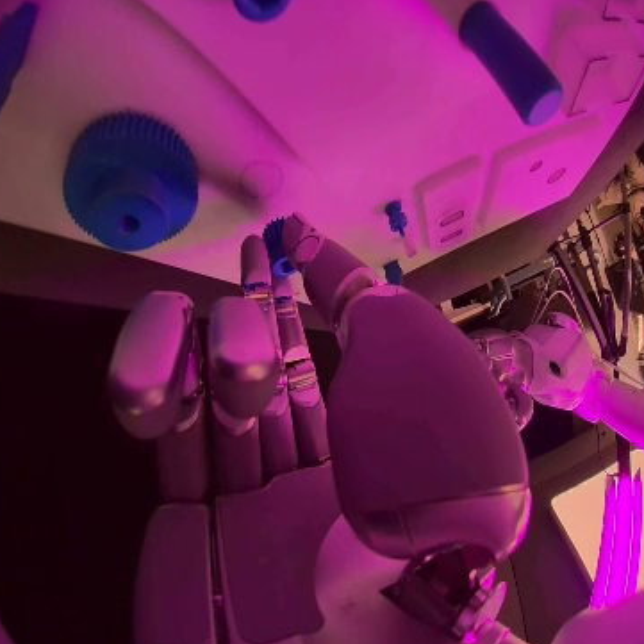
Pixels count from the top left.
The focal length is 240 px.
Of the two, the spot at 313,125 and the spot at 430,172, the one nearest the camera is the spot at 313,125.
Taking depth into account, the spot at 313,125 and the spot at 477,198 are 160 millimetres apart.
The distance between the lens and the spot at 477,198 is 170 millimetres.
